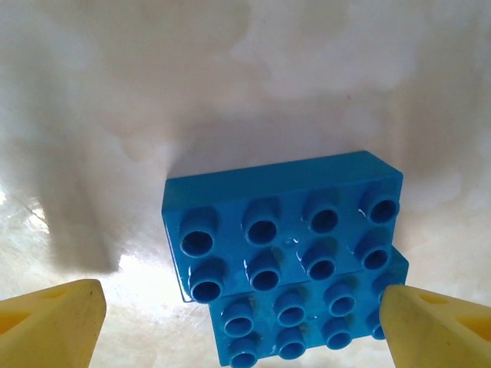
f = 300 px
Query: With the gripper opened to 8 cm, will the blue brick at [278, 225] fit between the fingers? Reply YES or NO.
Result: YES
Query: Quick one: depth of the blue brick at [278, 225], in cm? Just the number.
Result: 8.1
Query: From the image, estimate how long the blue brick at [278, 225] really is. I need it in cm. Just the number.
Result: 6.2
